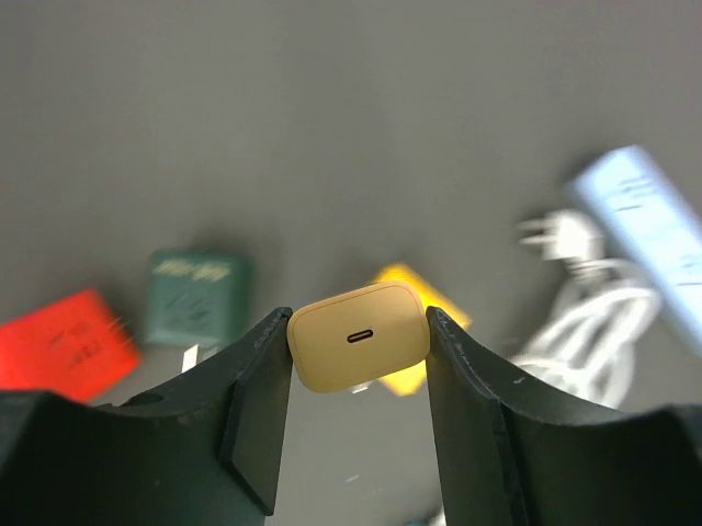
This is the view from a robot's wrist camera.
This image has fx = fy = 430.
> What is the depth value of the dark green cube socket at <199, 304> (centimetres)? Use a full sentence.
Along the camera's viewing axis, the dark green cube socket at <199, 304> is 25.6 centimetres out.
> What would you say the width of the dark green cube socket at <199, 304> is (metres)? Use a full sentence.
The width of the dark green cube socket at <199, 304> is 0.061 metres.
